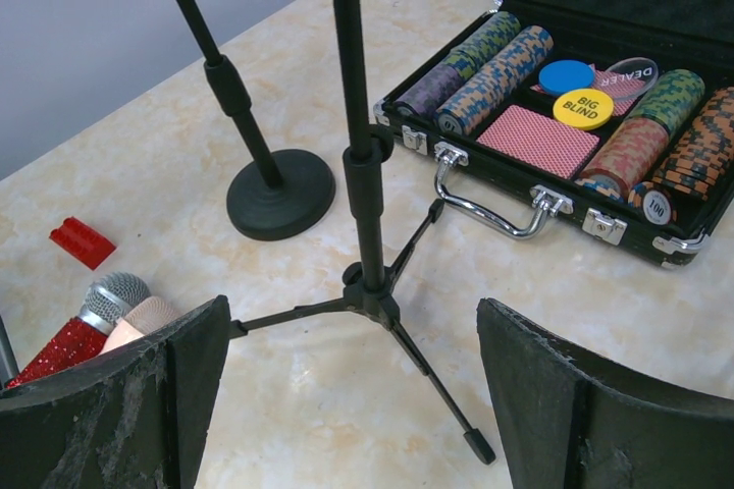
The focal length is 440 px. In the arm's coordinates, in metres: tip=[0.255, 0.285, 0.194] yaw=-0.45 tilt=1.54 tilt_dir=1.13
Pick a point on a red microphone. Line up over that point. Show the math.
Red microphone: pixel (117, 292)
Where the gripper would land: (406, 447)
Error right in the image ≈ -0.222 m
Error up in the image ≈ 0.115 m
Image right, in the arm's axes = (cos(yaw), sin(yaw)) = (cos(-0.45), sin(-0.45)) = (0.900, -0.435)
Image up, in the arm's axes = (-sin(yaw), cos(yaw)) = (0.435, 0.900)
Move = error right * image right + error up * image up = -0.222 * (0.900, -0.435) + 0.115 * (0.435, 0.900) = (-0.150, 0.200) m
Target = tip + move = (0.255, 0.285) + (-0.150, 0.200) = (0.105, 0.485) m
Length of the move = sqrt((-0.150)^2 + 0.200^2) = 0.250 m
Lined up already (within 0.02 m)? 0.250 >= 0.02, so no
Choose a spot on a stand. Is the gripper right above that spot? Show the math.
Stand: pixel (282, 187)
Where the gripper would land: (406, 447)
Error right in the image ≈ -0.104 m
Error up in the image ≈ 0.233 m
Image right, in the arm's axes = (cos(yaw), sin(yaw)) = (cos(-0.45), sin(-0.45)) = (0.900, -0.435)
Image up, in the arm's axes = (-sin(yaw), cos(yaw)) = (0.435, 0.900)
Move = error right * image right + error up * image up = -0.104 * (0.900, -0.435) + 0.233 * (0.435, 0.900) = (0.008, 0.255) m
Target = tip + move = (0.255, 0.285) + (0.008, 0.255) = (0.263, 0.540) m
Length of the move = sqrt(0.008^2 + 0.255^2) = 0.255 m
Lined up (within 0.02 m)? 0.255 >= 0.02, so no
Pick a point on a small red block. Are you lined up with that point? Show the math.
Small red block: pixel (74, 236)
Where the gripper would land: (406, 447)
Error right in the image ≈ -0.318 m
Error up in the image ≈ 0.204 m
Image right, in the arm's axes = (cos(yaw), sin(yaw)) = (cos(-0.45), sin(-0.45)) = (0.900, -0.435)
Image up, in the arm's axes = (-sin(yaw), cos(yaw)) = (0.435, 0.900)
Move = error right * image right + error up * image up = -0.318 * (0.900, -0.435) + 0.204 * (0.435, 0.900) = (-0.197, 0.322) m
Target = tip + move = (0.255, 0.285) + (-0.197, 0.322) = (0.058, 0.607) m
Length of the move = sqrt((-0.197)^2 + 0.322^2) = 0.377 m
Lined up (within 0.02 m)? 0.377 >= 0.02, so no
